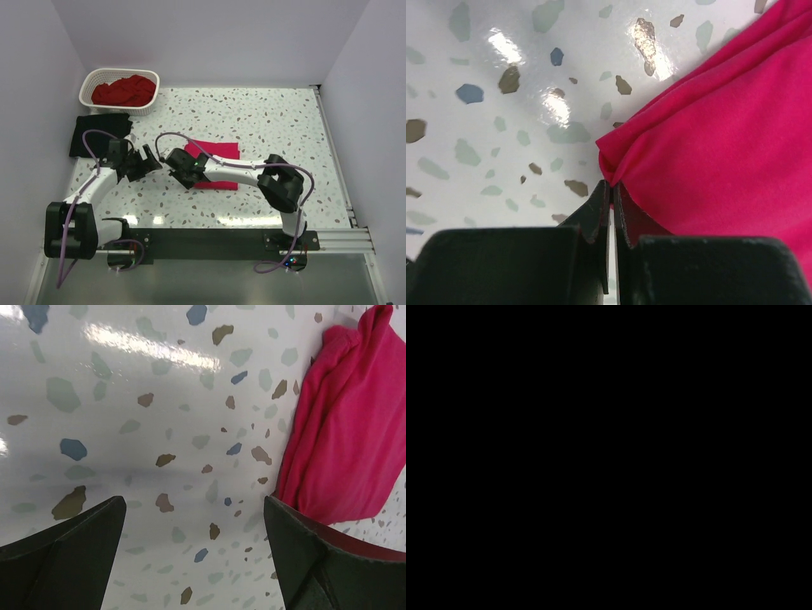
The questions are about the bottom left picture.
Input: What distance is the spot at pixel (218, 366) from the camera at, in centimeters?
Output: 17.6 cm.
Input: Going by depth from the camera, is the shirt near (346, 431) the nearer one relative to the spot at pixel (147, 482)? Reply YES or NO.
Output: NO.
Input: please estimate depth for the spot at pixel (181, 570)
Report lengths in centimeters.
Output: 22.3 cm.
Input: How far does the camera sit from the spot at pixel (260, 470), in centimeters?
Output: 23.3 cm.
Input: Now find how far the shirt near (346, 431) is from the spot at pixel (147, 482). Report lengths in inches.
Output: 7.4 in.
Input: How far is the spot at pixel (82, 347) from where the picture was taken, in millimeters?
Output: 132 mm.
